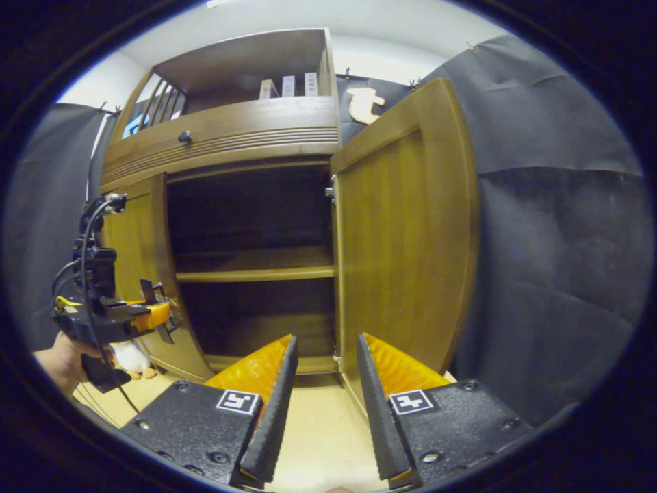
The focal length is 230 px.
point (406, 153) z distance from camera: 14.9 cm.
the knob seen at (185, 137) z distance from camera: 30.0 cm.
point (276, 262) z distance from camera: 46.5 cm.
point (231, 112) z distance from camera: 32.0 cm.
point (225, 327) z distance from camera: 62.2 cm.
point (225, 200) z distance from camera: 61.7 cm.
